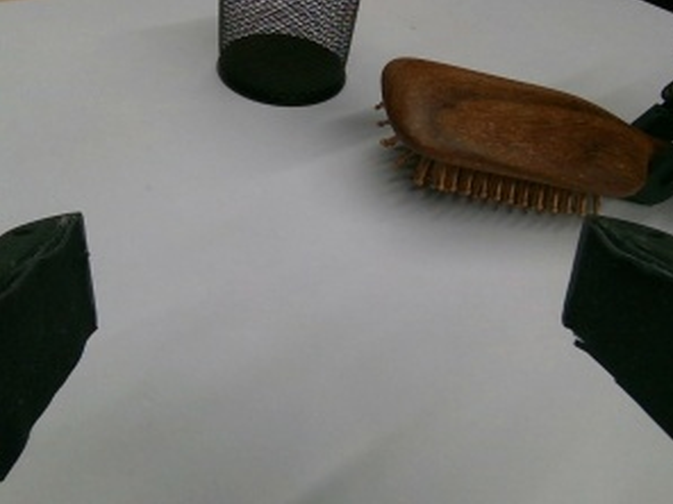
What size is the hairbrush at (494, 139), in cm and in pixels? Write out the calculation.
True size: about 12.8 cm
Edge pixels: (387, 114), (646, 175)
Size in pixels = sqrt((646 - 387)^2 + (175 - 114)^2) = 266 px
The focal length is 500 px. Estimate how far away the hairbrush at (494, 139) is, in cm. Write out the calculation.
Depth = focal length * true size / size in pixels = 500 * 12.8 / 266 = 24.1 cm
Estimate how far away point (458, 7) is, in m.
0.43
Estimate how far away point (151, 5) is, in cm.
36.9
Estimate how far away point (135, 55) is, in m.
0.32
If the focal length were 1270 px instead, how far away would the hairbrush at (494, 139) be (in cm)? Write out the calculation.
Depth = focal length * true size / size in pixels = 1270 * 12.8 / 266 = 61.1 cm
